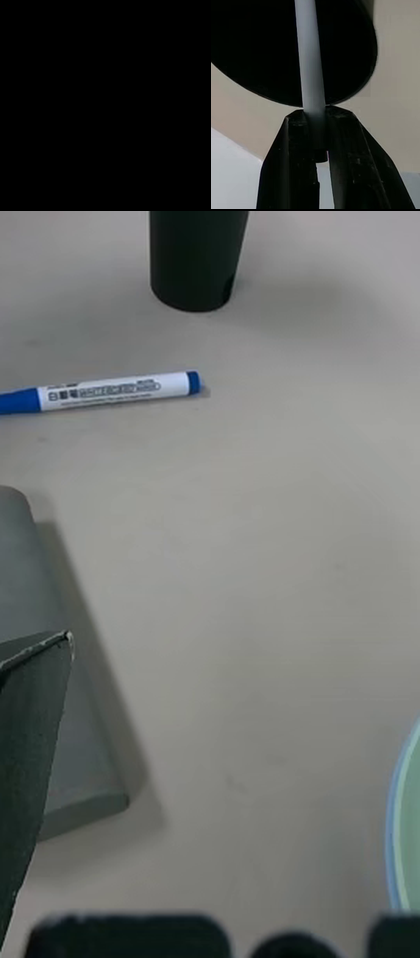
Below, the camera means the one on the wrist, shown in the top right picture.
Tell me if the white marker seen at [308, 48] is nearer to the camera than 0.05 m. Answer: no
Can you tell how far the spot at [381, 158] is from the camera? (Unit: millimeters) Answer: 72 mm
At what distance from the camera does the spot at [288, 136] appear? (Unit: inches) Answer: 3.0 in
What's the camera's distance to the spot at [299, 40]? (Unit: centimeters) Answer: 10.2 cm
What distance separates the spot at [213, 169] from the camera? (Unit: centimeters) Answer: 60.0 cm
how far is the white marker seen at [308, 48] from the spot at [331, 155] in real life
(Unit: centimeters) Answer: 4.2 cm
